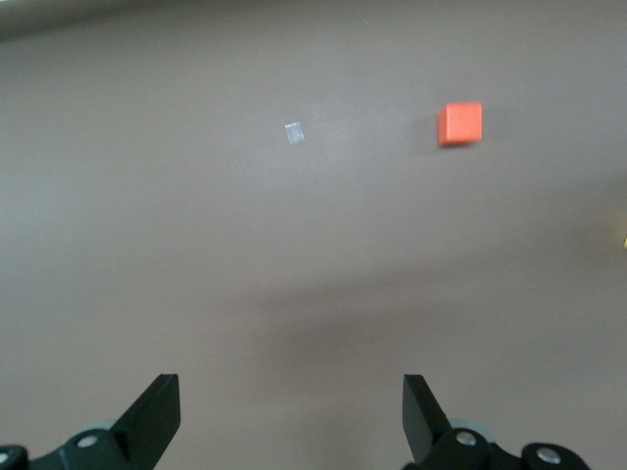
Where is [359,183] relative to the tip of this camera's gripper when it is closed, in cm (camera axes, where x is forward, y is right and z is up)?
(43.2, 7.7, 14.9)

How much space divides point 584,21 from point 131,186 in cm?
73.0

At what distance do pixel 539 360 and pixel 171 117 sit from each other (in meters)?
0.713

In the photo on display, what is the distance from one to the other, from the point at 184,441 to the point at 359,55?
714 millimetres

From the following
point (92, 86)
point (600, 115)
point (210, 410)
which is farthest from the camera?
point (210, 410)

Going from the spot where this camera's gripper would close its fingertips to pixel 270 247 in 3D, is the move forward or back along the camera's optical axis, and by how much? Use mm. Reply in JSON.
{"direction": "forward", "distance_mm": 454}

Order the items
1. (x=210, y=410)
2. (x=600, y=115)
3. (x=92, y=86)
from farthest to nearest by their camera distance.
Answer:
1. (x=210, y=410)
2. (x=92, y=86)
3. (x=600, y=115)

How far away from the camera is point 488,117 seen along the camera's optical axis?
572mm

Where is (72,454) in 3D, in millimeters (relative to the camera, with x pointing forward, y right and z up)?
(98, -64, -56)

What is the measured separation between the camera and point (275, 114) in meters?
0.589

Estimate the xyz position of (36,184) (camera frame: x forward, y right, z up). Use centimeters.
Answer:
(62.5, -46.5, 9.1)

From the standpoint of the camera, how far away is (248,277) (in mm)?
626

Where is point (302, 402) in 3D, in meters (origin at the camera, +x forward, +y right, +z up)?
(0.651, -0.025, -0.282)

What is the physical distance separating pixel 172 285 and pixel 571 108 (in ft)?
2.245

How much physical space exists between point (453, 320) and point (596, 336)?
0.755 feet

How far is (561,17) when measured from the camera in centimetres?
54.7

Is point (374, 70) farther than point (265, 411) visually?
No

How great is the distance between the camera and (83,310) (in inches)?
25.64

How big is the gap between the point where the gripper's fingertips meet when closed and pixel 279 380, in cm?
51.9

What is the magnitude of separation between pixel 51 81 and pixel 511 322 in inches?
32.91

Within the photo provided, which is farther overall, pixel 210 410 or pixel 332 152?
pixel 210 410

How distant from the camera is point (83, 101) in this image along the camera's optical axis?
0.603 metres

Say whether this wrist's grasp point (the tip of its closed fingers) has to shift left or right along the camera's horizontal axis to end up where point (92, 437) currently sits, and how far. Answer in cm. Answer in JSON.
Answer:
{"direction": "left", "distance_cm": 5.3}

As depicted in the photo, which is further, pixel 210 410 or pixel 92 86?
pixel 210 410

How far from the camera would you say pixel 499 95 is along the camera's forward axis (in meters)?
0.566

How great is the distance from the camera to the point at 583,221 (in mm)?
584

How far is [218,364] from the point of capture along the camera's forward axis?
65.0cm
